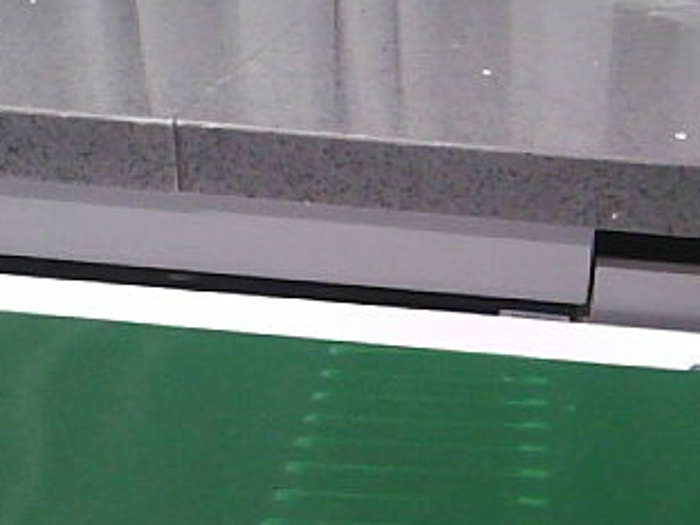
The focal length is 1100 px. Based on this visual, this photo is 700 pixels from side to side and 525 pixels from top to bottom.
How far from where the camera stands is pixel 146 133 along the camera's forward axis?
0.592 metres

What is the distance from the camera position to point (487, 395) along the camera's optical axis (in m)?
0.380

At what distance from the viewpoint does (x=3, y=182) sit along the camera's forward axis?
62.6 cm

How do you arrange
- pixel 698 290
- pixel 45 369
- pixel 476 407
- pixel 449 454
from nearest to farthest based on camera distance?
pixel 449 454 → pixel 476 407 → pixel 45 369 → pixel 698 290

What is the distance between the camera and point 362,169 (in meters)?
0.579

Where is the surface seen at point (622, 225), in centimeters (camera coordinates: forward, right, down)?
(56.5, 14.1, -2.0)

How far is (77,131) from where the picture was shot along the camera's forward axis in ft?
1.962

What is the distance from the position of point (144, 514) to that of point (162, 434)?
0.043 meters

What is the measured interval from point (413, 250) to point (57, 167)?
0.193m

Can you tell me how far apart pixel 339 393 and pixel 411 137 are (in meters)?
0.228

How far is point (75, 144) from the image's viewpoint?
0.601 meters

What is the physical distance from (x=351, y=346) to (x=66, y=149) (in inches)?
10.14

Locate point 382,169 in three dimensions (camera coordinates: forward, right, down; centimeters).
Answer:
(57.7, 1.7, -4.8)

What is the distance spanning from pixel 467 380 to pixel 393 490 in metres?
0.073

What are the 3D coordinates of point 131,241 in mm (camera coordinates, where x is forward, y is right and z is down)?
(630, -120, -11)

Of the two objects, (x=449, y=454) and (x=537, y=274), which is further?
(x=537, y=274)

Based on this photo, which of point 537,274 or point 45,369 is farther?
point 537,274

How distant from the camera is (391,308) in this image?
2.011ft

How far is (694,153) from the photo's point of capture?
56.7 centimetres

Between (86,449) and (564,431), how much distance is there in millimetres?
152

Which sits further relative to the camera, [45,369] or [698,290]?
[698,290]

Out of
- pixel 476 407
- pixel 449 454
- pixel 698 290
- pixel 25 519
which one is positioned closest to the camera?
pixel 25 519

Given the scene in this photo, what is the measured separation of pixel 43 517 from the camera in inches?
12.46
